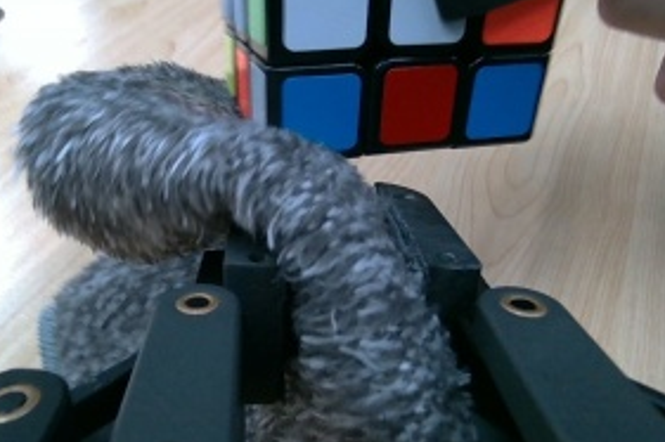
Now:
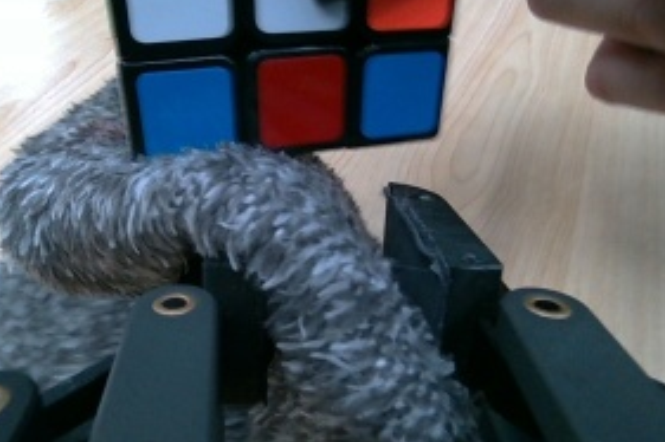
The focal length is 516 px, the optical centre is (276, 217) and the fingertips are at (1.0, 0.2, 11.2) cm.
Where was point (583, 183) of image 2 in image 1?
[638, 190]
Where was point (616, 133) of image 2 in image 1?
out of view
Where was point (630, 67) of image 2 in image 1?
out of view
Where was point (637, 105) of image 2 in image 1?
out of view
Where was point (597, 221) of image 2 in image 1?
[653, 227]
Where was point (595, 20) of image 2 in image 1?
out of view
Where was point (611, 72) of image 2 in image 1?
out of view
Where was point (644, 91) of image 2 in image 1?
out of view
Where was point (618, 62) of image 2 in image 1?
out of view
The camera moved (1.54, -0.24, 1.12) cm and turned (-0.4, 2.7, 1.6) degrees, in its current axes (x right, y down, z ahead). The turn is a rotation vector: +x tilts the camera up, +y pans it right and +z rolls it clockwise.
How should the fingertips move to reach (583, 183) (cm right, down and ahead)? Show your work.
Same point in image 1: (638, 190)
Lens distortion: small, but the shift is too small to rely on once the turn is undone
Depth ~ 21.5 cm
Right of the camera = (x - centre x) * depth / focal length = (583 - 276) * 21.5 / 516 = 12.8 cm
Down from the camera = (y - centre y) * depth / focal length = (183 - 217) * 21.5 / 516 = -1.4 cm
Offset = (right, down, depth) - fingertips = (12.8, -1.4, 21.5) - (1.0, 0.2, 11.2) = (11.8, -1.6, 10.3) cm
Between the fingers? no
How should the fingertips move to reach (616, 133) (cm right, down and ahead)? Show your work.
Same point in image 1: out of view, so can't triangulate
Depth ~ 23.8 cm
Right of the camera ~ 15.9 cm
Down from the camera ~ -3.9 cm
Offset = (right, down, depth) - fingertips = (15.9, -3.9, 23.8) - (1.0, 0.2, 11.2) = (14.9, -4.1, 12.6) cm
Between the fingers? no
